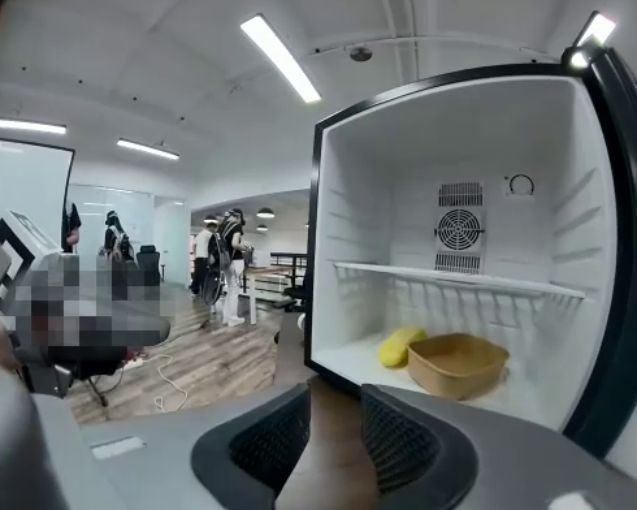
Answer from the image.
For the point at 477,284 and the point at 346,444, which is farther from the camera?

The point at 477,284.

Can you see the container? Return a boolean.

True

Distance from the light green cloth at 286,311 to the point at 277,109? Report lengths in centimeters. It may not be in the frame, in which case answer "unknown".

unknown

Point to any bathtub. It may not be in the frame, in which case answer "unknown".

unknown

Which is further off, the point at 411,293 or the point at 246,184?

The point at 246,184.

